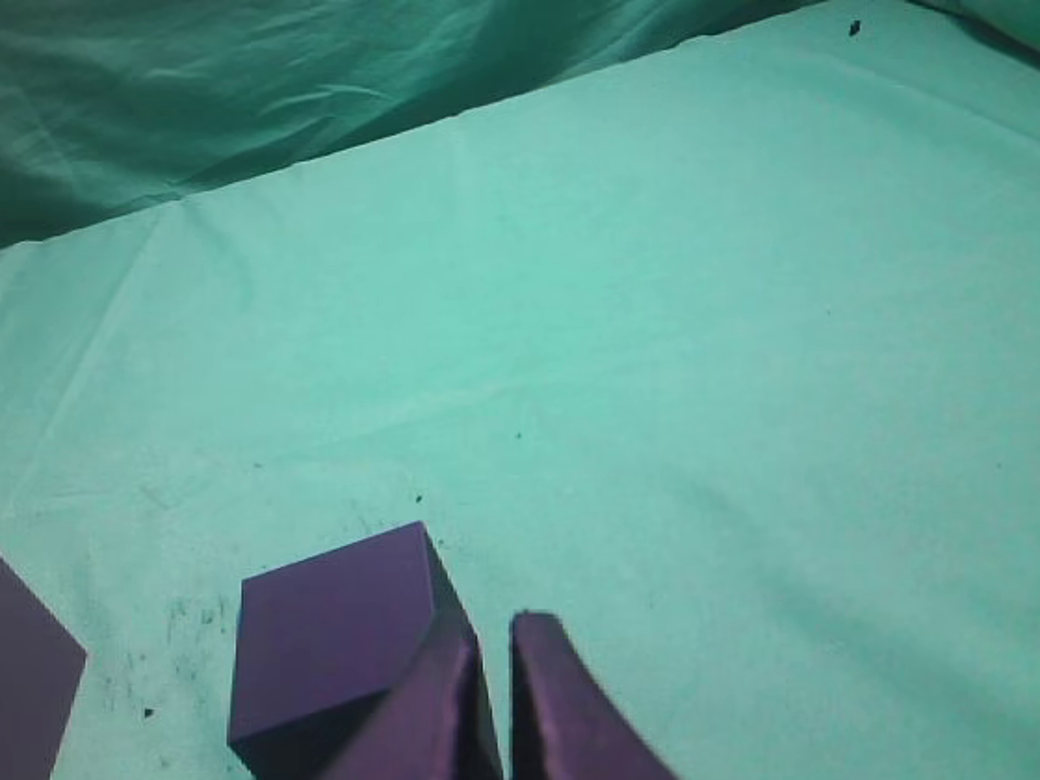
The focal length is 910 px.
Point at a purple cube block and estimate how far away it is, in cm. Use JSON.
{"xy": [338, 641], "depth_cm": 22.2}
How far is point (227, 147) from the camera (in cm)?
71.4
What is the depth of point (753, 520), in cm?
28.3
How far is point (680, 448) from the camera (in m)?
0.319
